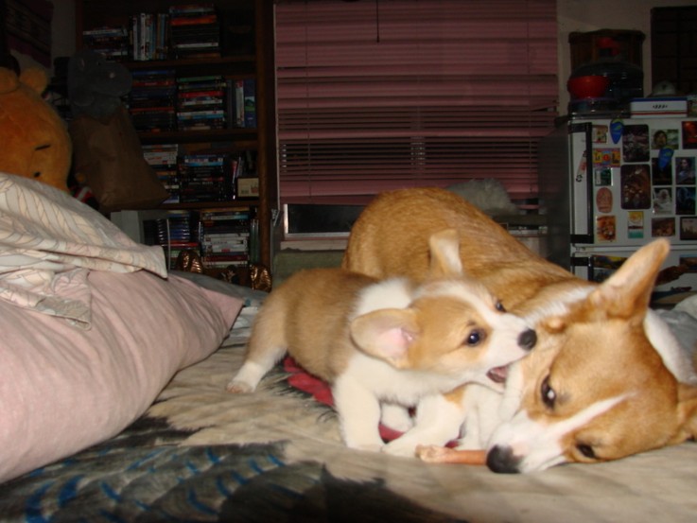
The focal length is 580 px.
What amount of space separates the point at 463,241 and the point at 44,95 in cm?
393

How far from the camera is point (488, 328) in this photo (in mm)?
1447

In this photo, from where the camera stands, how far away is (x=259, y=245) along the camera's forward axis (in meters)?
5.41

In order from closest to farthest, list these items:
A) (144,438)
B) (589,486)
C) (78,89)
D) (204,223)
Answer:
(589,486), (144,438), (78,89), (204,223)

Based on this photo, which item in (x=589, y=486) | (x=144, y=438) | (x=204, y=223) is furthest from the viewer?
(x=204, y=223)

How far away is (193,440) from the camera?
4.13ft

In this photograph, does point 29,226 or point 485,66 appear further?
point 485,66

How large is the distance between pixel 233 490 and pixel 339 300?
0.86m

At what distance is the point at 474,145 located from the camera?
601 cm

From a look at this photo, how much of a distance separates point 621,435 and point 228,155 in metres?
4.84

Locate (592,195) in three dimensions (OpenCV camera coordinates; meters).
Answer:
(1.94, -0.53, 4.58)

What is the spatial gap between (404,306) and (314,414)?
0.38 meters

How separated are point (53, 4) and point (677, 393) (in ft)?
18.2

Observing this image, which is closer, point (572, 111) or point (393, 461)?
point (393, 461)

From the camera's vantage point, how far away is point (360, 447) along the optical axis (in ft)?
4.32

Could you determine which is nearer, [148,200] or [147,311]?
[147,311]

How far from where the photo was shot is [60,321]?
1289 millimetres

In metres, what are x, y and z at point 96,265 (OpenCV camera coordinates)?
(-0.71, 0.01, 1.62)

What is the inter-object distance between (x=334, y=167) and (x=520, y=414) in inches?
196

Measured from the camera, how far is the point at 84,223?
67.0 inches

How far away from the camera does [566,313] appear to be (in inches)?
53.9

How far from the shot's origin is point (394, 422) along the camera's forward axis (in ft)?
5.47

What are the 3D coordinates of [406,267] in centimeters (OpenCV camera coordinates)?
(20, 2, 203)
